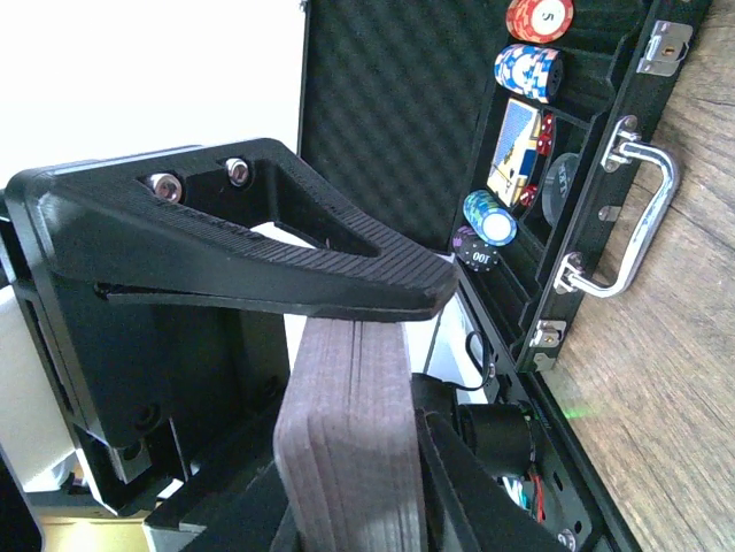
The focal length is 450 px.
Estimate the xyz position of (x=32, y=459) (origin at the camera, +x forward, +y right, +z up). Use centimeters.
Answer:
(13.1, -9.9, -5.4)

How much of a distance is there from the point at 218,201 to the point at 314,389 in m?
0.072

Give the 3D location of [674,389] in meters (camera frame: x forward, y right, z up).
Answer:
(0.259, 0.181, -0.066)

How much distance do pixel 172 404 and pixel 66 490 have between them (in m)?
0.322

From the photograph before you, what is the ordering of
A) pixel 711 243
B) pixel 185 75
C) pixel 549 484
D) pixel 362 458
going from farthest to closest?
pixel 185 75 → pixel 549 484 → pixel 711 243 → pixel 362 458

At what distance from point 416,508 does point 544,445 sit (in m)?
0.342

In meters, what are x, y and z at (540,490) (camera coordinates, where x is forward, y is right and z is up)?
(0.370, 0.146, -0.178)

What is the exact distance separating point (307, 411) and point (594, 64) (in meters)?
0.368

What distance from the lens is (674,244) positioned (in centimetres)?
26.5

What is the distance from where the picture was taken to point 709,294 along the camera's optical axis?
24.1 centimetres

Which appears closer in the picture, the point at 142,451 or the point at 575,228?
the point at 142,451

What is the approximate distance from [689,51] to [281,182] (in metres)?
0.274

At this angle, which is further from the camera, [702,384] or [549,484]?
[549,484]

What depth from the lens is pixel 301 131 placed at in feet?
1.708

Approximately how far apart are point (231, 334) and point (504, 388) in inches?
14.37

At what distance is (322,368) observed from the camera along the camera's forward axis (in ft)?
0.262

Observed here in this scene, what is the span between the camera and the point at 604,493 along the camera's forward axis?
311 millimetres

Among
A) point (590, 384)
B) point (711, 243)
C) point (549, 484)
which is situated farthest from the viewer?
point (549, 484)

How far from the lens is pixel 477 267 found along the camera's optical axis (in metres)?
0.499

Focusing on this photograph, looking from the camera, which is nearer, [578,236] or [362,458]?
[362,458]

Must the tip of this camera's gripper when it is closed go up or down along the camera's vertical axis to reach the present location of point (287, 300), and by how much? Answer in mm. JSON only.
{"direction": "up", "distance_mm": 29}

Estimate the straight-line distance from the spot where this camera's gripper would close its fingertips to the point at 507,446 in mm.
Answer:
320

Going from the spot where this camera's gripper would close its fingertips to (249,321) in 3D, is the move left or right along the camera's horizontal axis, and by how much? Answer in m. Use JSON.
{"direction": "left", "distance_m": 0.036}

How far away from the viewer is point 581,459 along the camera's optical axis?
1.103 ft

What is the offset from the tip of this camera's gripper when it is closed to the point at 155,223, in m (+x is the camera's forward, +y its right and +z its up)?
(0.000, -0.046, 0.046)

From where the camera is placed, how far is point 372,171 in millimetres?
536

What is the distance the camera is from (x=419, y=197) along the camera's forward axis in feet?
1.778
